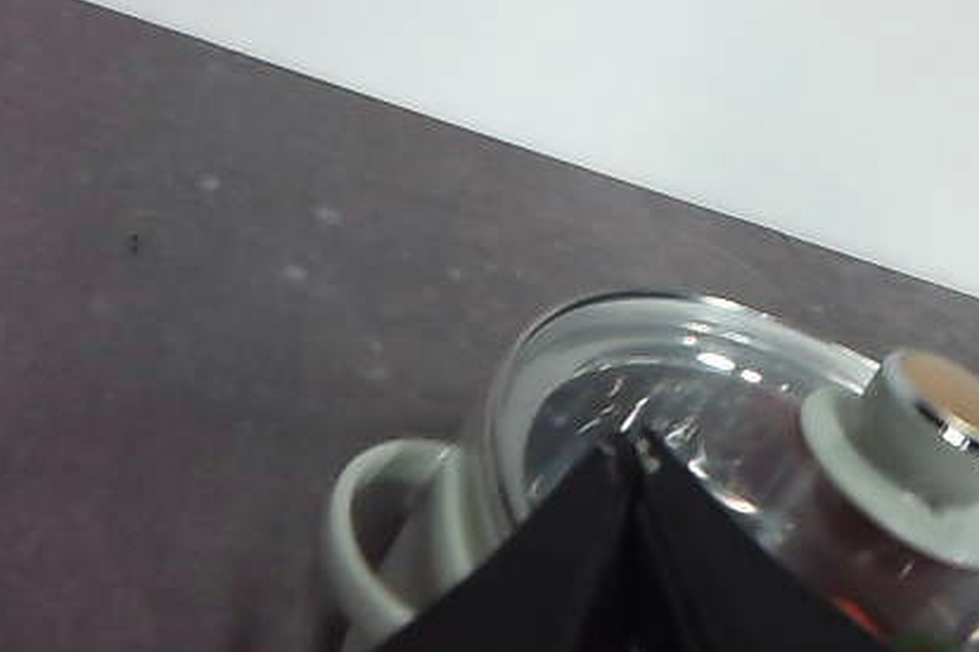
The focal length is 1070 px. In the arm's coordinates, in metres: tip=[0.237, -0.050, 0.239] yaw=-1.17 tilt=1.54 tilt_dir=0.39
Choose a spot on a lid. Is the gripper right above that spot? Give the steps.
Lid: at (802, 487)
Spot straight below the gripper: below the image
Error right in the image ≈ 0.088 m
Error up in the image ≈ 0.143 m
Image right, in the arm's axes = (cos(yaw), sin(yaw)) = (cos(-1.17), sin(-1.17)) = (0.390, -0.921)
Image up, in the arm's axes = (-sin(yaw), cos(yaw)) = (0.921, 0.390)
Move = error right × image right + error up × image up = 0.088 × (0.390, -0.921) + 0.143 × (0.921, 0.390) = (0.166, -0.025) m
New position = tip + move = (0.237, -0.050) + (0.166, -0.025) = (0.403, -0.075) m
Length of the move = √(0.166² + (-0.025)²) = 0.168 m
Lined up (within 0.02 m)? 0.168 ≥ 0.02, so no
